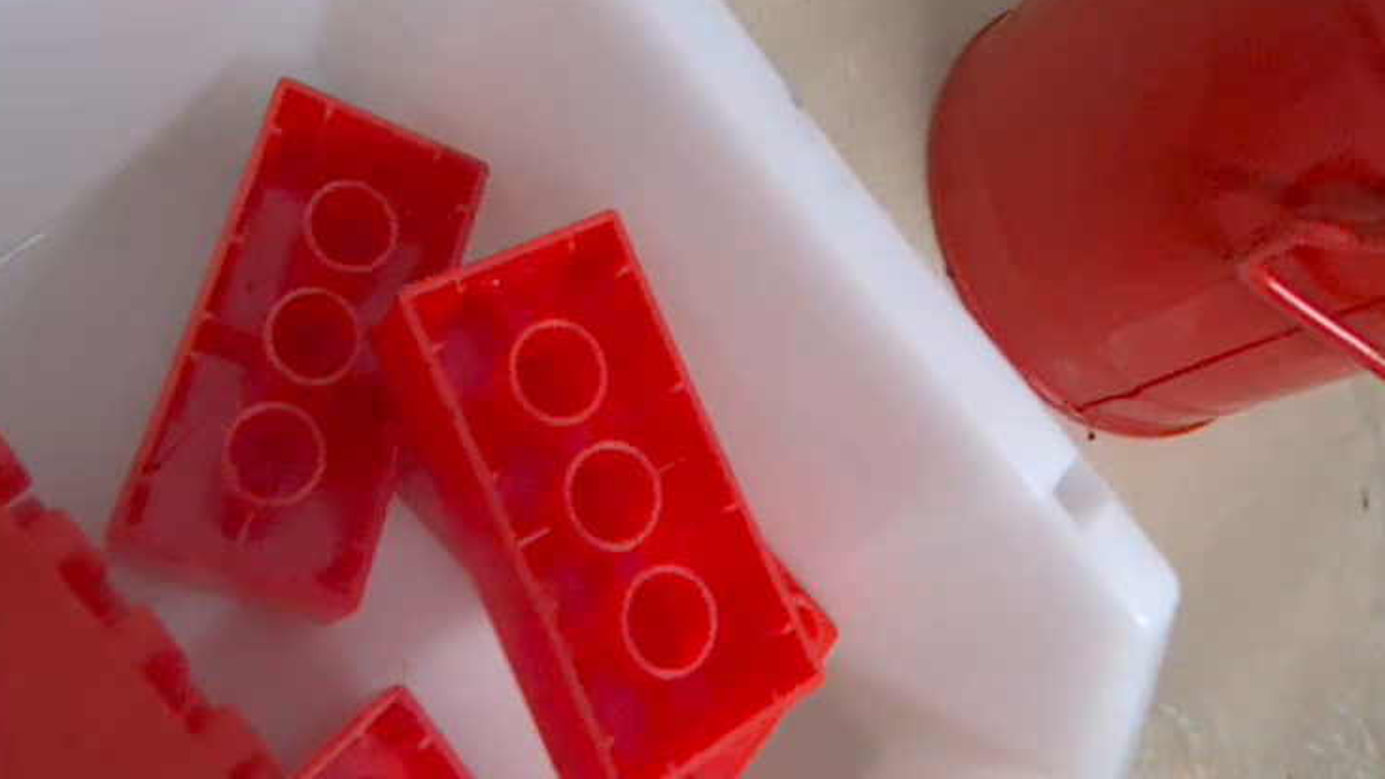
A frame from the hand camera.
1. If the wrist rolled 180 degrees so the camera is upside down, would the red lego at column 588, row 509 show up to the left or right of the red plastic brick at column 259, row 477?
Left
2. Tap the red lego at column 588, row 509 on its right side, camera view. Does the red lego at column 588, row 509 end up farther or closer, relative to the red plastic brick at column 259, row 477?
Closer
